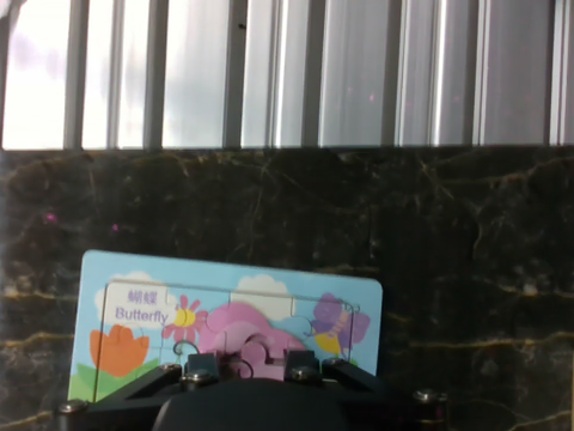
What's the distance from my viewpoint to the spot at pixel (196, 85)? (Unit: cm) Tell me briefly.
Answer:
I'd estimate 27 cm.
Any puzzle in view?
Answer:
Yes
